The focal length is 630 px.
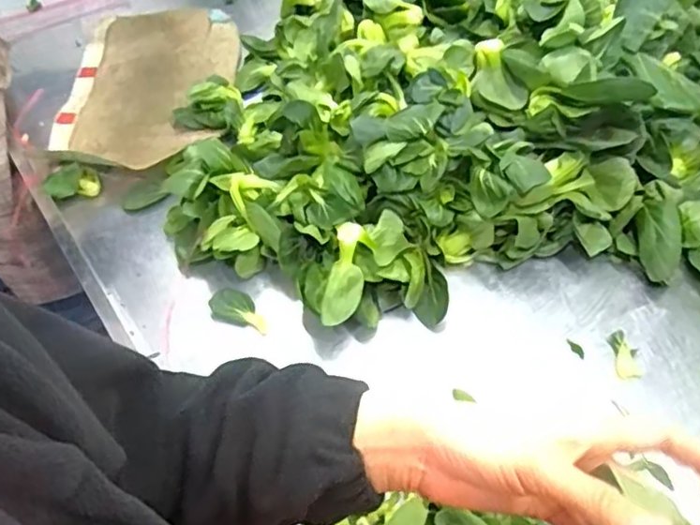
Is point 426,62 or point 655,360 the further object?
point 426,62

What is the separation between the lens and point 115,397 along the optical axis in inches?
13.79

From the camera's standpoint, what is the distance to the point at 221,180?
0.73m

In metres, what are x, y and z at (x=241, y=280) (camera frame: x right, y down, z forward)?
(-0.126, 0.021, 0.720)

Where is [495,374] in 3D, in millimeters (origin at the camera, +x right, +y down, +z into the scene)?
(155, 119, 669)

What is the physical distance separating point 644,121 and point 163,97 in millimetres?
617

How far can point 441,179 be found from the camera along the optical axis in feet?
2.19

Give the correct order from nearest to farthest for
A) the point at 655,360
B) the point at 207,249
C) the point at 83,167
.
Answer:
the point at 655,360, the point at 207,249, the point at 83,167

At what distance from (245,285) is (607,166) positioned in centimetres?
41.4

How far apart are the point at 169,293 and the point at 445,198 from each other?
32.6 centimetres

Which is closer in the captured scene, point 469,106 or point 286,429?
point 286,429

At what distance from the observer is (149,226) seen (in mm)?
761

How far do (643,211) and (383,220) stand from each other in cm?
27.2

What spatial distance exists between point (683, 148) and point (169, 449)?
636 millimetres

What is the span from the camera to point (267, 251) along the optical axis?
70.4 cm

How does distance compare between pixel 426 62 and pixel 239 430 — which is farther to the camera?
pixel 426 62

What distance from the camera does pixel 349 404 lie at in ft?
1.18

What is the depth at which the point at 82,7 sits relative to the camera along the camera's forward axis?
3.339ft

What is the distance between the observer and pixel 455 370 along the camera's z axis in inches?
27.04

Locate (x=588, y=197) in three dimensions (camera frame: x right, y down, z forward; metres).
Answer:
(0.260, -0.071, 0.686)

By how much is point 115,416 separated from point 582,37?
58.6cm

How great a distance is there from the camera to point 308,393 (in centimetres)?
36.2

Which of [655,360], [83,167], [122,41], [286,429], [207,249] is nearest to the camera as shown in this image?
[286,429]
